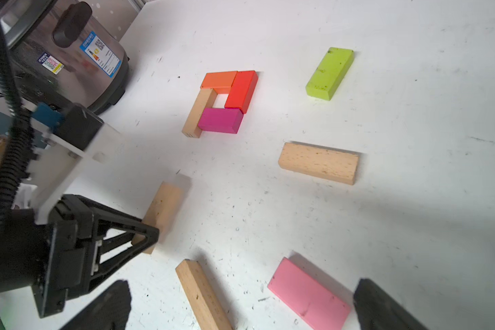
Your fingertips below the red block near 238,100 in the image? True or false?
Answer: True.
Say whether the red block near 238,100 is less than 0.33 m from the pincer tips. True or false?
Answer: True.
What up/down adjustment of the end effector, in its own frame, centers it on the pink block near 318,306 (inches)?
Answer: Shift 3.4 in down.
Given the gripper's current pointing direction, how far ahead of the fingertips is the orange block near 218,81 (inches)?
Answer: 11.7 in ahead.
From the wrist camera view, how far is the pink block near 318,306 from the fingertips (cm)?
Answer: 11.5 cm, roughly.
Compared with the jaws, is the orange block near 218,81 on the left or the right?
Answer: From what I can see, left.
